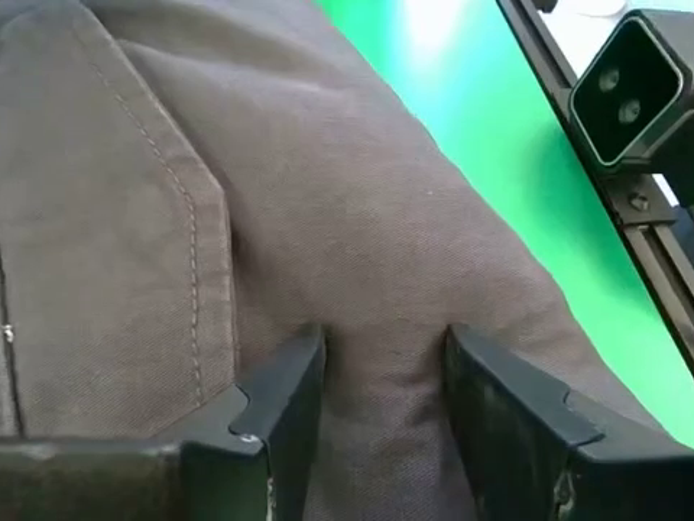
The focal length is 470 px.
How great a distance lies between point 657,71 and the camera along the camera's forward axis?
17.3 centimetres

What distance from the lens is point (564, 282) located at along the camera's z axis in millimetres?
174

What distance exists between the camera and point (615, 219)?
0.192 m

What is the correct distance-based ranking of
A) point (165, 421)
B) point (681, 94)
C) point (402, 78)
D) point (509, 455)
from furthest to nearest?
point (402, 78) > point (681, 94) > point (165, 421) > point (509, 455)

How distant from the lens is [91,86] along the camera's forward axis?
125 mm

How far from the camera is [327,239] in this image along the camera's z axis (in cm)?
11.4

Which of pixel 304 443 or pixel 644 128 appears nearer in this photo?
pixel 304 443

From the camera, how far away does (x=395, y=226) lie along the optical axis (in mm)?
115

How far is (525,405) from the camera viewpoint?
2.62 inches

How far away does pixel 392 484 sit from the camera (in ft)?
0.330

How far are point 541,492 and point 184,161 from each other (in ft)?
0.339

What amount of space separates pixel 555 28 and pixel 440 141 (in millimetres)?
115

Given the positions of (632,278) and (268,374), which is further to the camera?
(632,278)

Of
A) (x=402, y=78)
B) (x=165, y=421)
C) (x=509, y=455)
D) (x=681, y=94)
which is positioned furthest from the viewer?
(x=402, y=78)

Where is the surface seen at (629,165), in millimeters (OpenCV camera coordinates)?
(111, -37, 189)

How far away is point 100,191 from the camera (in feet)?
0.376

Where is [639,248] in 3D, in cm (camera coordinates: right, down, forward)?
(11.2, -0.5, 18.4)

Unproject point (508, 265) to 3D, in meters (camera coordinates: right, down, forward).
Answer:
(0.039, 0.001, 0.115)

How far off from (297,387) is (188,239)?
0.053 m

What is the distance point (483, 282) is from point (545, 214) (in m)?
0.094

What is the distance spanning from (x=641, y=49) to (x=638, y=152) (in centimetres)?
3.8

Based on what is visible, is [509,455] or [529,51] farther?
[529,51]

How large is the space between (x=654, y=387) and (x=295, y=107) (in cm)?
14.5
